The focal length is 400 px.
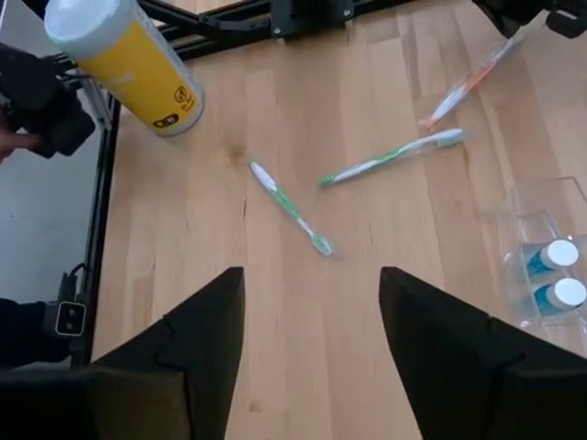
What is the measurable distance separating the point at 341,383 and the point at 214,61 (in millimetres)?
523

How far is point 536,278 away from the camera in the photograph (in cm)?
38.8

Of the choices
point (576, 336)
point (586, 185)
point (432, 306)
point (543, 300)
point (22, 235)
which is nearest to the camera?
point (432, 306)

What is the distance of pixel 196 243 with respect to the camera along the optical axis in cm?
54.8

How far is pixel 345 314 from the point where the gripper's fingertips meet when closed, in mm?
372

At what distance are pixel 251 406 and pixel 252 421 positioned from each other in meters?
0.016

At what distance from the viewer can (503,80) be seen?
507 millimetres

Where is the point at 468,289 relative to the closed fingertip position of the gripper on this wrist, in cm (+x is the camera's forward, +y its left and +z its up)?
(33.1, -18.5, -5.8)

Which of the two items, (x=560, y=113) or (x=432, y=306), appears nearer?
(x=432, y=306)

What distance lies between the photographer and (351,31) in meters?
0.593

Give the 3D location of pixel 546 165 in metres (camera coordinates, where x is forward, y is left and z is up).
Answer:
(0.460, -0.288, 0.062)

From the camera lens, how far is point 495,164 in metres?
0.475

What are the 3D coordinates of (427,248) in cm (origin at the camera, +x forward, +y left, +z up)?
(46.5, -15.5, -3.3)

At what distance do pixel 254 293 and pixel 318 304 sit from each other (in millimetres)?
83

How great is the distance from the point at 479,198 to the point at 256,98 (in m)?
0.344

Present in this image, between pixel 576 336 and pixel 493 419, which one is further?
pixel 576 336

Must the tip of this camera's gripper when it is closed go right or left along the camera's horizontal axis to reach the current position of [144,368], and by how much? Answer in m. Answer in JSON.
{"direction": "left", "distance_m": 0.028}

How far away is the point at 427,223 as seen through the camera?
1.558 feet

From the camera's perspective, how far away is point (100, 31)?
0.433m

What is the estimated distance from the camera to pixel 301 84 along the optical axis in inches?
23.11

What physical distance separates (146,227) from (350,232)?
30.1cm

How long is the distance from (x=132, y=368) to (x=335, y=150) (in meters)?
0.502

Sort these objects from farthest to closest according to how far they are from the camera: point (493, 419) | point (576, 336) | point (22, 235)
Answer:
1. point (22, 235)
2. point (576, 336)
3. point (493, 419)

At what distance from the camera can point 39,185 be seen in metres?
1.825

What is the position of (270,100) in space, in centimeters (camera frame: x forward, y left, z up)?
(59.2, 3.4, 17.9)

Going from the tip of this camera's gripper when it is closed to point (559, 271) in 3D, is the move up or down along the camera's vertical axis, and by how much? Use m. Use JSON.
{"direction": "down", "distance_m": 0.032}

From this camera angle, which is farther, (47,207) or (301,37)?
(47,207)
